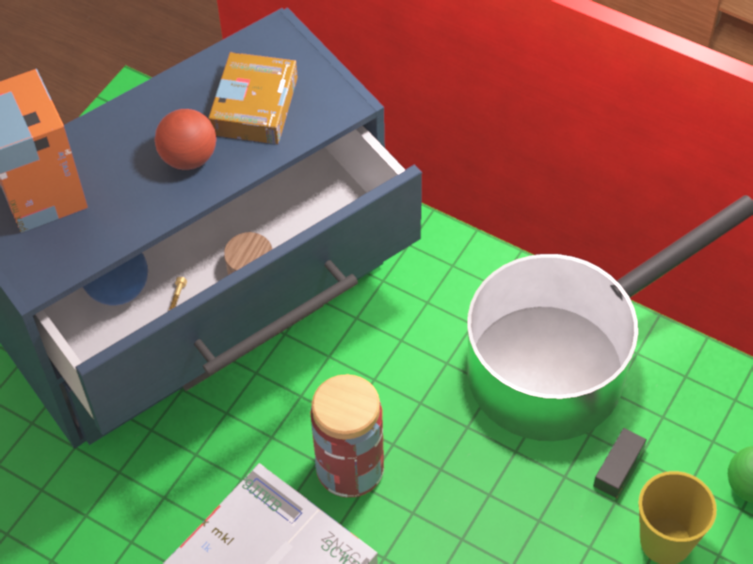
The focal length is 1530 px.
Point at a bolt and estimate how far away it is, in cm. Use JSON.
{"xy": [180, 286], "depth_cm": 150.6}
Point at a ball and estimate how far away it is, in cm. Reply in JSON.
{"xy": [184, 139], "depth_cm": 140.0}
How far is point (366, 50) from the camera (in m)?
1.923
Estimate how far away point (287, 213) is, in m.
1.563
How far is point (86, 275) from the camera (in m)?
1.379
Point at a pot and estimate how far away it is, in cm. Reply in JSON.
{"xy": [565, 335], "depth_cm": 163.0}
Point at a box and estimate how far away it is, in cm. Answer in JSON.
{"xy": [253, 98], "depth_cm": 145.7}
